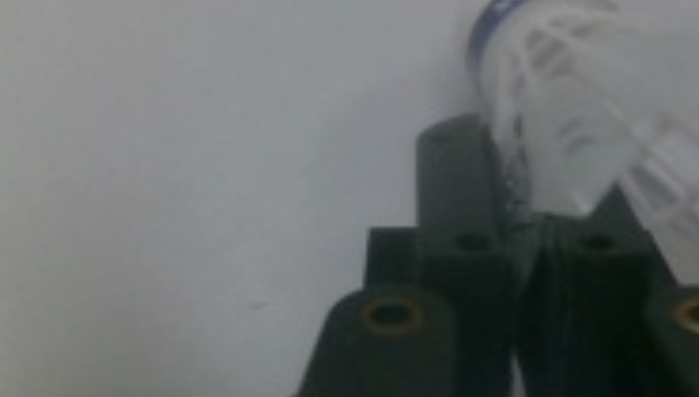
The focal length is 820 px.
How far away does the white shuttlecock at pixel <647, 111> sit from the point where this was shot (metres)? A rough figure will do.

That's 0.11 metres.

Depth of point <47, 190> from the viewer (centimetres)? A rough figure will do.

I'd say 15 centimetres.

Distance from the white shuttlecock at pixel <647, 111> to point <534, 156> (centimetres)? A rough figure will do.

I get 3 centimetres.

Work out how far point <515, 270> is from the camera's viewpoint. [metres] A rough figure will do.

Looks like 0.08 metres.

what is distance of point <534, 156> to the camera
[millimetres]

It's roughly 96 millimetres from the lens.

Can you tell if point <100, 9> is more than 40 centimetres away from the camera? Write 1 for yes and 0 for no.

0

